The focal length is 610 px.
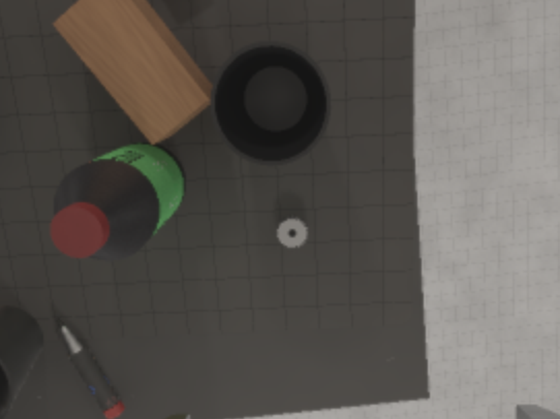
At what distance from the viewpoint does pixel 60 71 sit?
50.5cm

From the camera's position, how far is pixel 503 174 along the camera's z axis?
3.818 feet

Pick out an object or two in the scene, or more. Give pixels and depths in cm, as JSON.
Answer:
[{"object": "cup", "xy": [271, 104], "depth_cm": 50.1}, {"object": "block", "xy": [135, 58], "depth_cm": 43.7}, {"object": "bottle", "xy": [116, 201], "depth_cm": 38.0}, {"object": "gear", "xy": [288, 236], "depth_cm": 51.6}]

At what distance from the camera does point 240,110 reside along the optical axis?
0.484 m

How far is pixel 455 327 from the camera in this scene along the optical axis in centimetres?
123.2

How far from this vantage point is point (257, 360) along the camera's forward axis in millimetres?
554

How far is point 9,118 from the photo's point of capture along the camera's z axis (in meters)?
0.514

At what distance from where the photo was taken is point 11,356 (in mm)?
477
